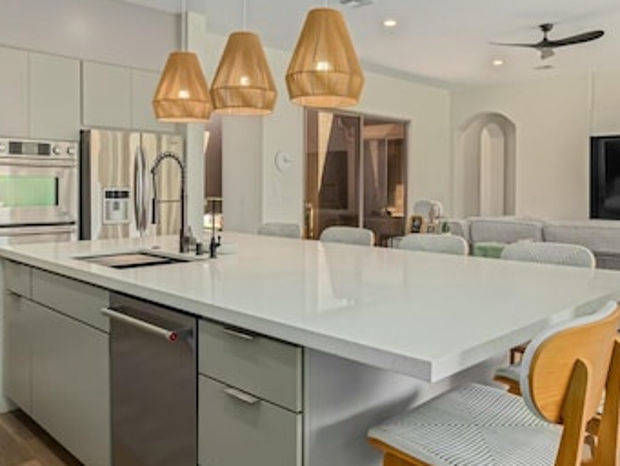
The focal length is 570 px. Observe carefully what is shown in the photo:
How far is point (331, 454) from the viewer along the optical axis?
149cm

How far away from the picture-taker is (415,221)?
7681mm

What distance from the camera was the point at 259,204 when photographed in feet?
21.3

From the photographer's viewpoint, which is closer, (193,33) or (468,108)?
(193,33)

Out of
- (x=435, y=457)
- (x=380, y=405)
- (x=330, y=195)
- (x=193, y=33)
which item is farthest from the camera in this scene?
(x=330, y=195)

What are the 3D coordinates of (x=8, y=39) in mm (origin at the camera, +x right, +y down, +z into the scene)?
(-2321, -1494, 4325)

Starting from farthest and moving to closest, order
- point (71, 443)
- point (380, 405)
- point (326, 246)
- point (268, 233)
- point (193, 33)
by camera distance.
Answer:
1. point (193, 33)
2. point (268, 233)
3. point (326, 246)
4. point (71, 443)
5. point (380, 405)

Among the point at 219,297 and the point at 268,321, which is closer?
the point at 268,321

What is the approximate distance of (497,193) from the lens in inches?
386

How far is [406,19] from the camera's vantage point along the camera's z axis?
17.9 feet

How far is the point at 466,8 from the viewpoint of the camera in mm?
5138

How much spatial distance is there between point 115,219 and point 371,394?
3809 millimetres

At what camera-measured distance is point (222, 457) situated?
1.62 metres

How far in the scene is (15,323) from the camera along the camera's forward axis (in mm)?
2870

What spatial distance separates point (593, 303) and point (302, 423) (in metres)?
0.93

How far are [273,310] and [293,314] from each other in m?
0.06

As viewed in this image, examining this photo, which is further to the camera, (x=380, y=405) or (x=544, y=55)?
(x=544, y=55)

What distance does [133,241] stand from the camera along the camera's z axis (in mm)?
3334

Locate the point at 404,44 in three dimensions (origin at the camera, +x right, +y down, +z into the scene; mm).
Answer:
(1088, -2170, 6463)

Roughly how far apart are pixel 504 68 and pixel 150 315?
7.05 m

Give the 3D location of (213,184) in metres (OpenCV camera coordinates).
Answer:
(-1.20, -0.61, 7.13)

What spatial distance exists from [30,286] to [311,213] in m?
4.82

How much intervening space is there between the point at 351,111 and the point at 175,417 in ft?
21.3
